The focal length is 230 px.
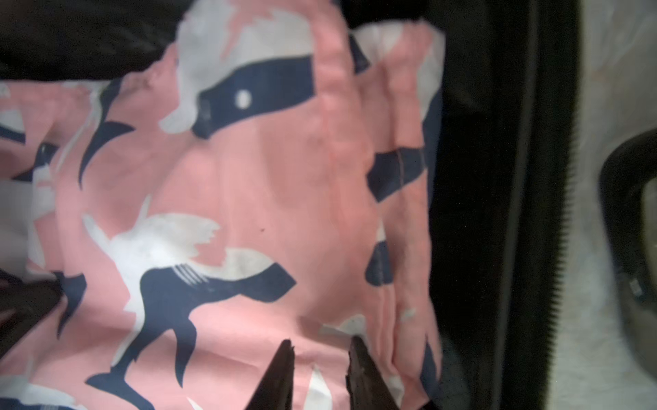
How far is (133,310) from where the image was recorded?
124 mm

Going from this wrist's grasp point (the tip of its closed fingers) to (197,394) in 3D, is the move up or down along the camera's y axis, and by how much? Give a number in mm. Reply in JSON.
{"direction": "down", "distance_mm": 36}

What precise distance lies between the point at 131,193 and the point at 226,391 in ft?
0.330

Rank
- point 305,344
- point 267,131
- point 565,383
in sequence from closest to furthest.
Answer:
point 267,131, point 305,344, point 565,383

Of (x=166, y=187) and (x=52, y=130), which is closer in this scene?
(x=166, y=187)

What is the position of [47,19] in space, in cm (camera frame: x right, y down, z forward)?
(-12.8, -9.0, 11.0)

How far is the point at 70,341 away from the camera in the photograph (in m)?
0.137

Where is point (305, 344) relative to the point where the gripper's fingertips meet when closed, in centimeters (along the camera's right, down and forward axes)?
(-0.4, -0.2, 0.3)

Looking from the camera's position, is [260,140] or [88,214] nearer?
[260,140]

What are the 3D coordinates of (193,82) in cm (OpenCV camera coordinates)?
(-4.4, -4.6, 8.3)

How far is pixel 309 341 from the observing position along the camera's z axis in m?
0.096

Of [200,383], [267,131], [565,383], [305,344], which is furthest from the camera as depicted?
[565,383]

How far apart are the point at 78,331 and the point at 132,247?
8.3 centimetres

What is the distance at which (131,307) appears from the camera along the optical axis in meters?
0.123

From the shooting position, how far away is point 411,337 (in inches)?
3.51

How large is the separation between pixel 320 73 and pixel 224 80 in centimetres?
3.1

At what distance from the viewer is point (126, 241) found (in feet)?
0.342

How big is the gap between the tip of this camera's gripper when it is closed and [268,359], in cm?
2.8

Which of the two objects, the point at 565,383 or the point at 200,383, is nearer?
the point at 200,383

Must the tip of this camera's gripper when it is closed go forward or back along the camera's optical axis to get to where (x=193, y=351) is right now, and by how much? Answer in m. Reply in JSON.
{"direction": "forward", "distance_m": 0.028}

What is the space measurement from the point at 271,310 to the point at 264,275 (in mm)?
16

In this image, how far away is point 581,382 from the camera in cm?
14.8

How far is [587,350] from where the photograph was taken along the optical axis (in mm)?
146

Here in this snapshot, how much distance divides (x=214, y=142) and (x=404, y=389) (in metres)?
0.116

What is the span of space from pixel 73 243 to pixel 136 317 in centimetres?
4.9

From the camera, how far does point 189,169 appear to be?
0.092 m

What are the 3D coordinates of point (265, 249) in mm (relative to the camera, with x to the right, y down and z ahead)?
(-20, 11, 92)
